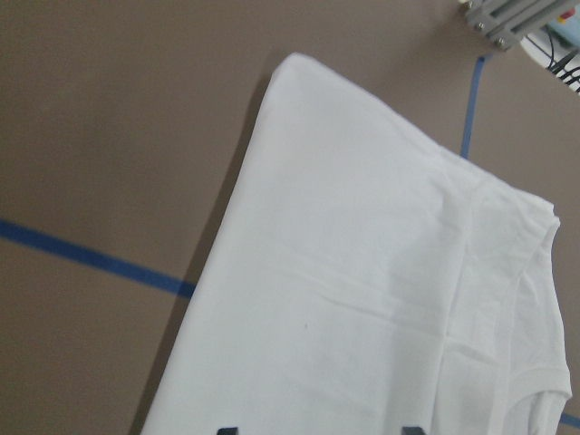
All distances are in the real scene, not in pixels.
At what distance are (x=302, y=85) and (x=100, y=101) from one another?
0.16 metres

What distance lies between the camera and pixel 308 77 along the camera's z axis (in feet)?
1.16

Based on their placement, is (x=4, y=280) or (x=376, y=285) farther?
(x=376, y=285)

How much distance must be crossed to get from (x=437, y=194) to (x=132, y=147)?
0.866 feet

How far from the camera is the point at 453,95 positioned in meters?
0.43

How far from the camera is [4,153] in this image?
0.24 meters

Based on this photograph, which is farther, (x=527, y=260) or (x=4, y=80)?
(x=527, y=260)

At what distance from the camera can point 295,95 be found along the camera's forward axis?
1.126 ft

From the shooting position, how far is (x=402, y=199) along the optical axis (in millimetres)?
368

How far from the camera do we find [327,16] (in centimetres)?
37.9

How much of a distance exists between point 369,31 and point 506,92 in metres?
0.18

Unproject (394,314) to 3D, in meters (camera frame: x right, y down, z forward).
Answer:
(0.083, 0.076, 0.336)

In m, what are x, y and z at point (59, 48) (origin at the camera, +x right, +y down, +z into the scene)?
(-0.149, -0.111, 0.270)

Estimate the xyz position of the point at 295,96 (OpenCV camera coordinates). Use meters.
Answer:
(0.004, -0.100, 0.343)

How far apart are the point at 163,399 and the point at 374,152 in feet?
0.82

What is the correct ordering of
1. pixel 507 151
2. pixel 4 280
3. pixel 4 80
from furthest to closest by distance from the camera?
pixel 507 151 → pixel 4 80 → pixel 4 280

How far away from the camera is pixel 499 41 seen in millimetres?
452

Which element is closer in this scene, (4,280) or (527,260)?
(4,280)

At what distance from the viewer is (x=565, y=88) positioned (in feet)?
1.74

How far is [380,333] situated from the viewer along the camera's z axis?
326mm

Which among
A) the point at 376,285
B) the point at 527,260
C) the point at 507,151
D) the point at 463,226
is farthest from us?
the point at 507,151

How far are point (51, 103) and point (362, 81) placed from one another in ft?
0.82

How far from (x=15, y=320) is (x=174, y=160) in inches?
5.19
